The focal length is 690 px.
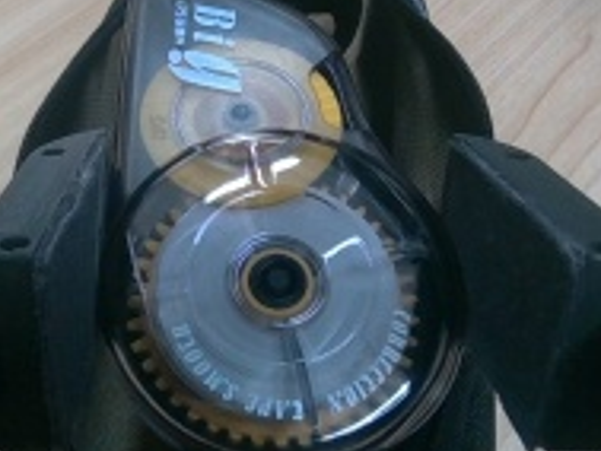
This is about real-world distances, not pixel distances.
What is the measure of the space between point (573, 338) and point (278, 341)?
0.033m

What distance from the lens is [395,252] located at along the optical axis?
3.65 inches

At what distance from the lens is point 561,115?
0.771 ft

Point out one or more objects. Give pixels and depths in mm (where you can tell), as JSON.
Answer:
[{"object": "correction tape dispenser", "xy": [255, 262], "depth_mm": 89}, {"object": "black pencil case", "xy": [389, 55]}]

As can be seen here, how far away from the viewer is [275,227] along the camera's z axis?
90 millimetres

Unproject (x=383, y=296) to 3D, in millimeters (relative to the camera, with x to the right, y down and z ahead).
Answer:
(10, 9, 91)

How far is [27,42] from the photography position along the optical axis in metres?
0.240

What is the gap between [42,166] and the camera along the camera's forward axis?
0.087 meters

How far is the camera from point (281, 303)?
3.47 inches

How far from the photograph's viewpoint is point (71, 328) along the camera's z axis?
79 mm

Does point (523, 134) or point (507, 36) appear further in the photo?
point (507, 36)

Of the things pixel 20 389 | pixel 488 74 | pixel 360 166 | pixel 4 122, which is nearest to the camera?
pixel 20 389

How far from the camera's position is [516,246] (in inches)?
3.39

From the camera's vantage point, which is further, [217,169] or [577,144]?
[577,144]

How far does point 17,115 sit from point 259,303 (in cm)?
16.9

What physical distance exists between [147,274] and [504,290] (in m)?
0.044

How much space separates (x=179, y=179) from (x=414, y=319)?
0.115 feet

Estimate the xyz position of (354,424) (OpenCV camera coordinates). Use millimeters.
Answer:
(6, 24, 87)
